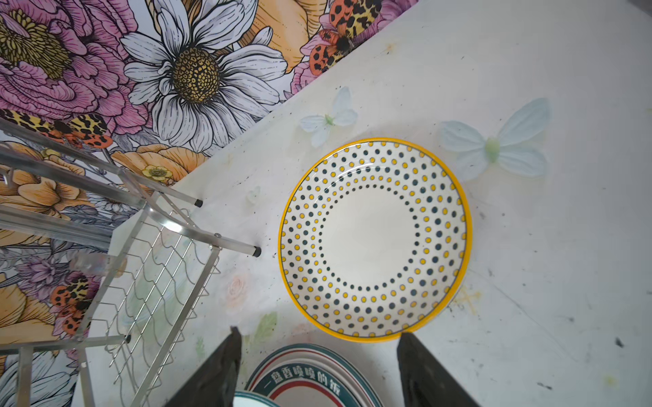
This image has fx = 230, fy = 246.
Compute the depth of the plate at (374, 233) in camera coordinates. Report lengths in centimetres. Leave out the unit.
27.3
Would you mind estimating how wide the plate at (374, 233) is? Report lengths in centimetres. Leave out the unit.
20.8
